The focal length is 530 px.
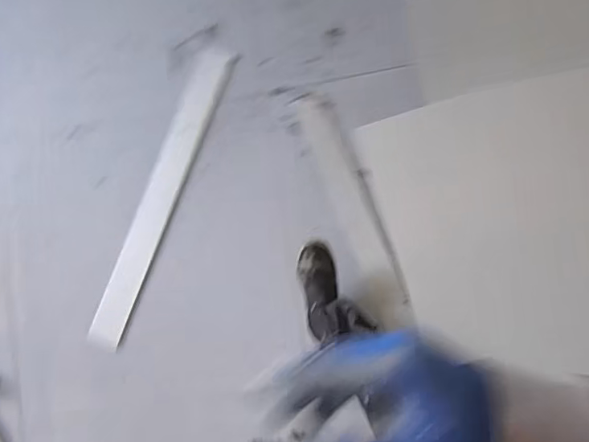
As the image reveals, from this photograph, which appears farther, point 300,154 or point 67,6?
point 67,6

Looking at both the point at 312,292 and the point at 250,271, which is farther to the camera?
the point at 250,271

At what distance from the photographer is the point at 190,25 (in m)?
1.554

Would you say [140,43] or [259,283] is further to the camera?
[140,43]

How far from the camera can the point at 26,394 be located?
1.431m

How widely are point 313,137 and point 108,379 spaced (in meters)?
0.850

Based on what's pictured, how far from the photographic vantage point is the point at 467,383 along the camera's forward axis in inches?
11.81

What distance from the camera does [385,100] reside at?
134.4cm

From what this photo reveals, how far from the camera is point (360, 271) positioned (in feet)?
4.593

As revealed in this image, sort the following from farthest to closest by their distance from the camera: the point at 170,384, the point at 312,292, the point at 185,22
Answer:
the point at 185,22
the point at 170,384
the point at 312,292

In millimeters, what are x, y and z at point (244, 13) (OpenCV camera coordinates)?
(-137, -570, 1454)

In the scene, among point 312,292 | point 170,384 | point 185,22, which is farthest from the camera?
point 185,22

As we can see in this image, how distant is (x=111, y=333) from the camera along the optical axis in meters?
1.420

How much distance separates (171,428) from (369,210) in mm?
778

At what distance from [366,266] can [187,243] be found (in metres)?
0.482

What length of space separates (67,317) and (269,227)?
0.596 m

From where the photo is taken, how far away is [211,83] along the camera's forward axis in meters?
1.430

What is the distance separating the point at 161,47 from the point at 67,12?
1.027ft

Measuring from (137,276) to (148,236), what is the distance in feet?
0.370

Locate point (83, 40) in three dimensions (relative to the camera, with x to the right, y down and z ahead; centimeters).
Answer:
(-63.9, -54.5, 160.1)

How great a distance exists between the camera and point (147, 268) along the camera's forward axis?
142.6 centimetres

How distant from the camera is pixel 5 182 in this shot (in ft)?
4.939

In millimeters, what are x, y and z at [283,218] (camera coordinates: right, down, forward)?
(-30, -8, 1432)
